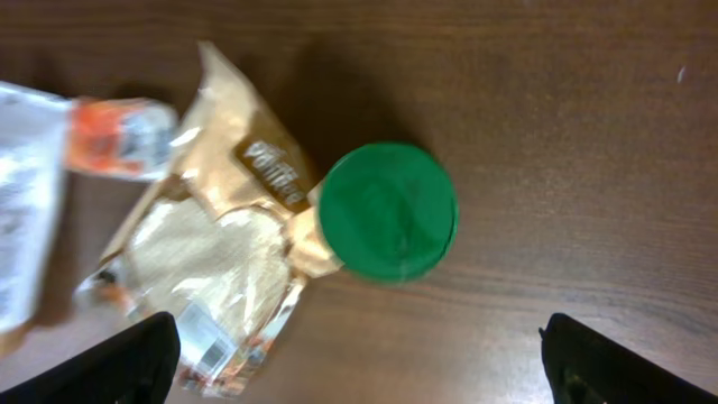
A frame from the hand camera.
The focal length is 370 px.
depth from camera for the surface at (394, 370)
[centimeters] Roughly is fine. Somewhere near 28 cm.
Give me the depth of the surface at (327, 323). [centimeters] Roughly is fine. 28 cm, roughly.
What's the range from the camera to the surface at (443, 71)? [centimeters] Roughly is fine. I'd say 24 cm.
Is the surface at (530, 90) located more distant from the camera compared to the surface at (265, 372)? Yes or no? no
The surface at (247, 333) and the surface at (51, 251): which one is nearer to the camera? The surface at (247, 333), by the look of it.
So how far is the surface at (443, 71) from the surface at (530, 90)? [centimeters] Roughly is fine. roughly 6 cm
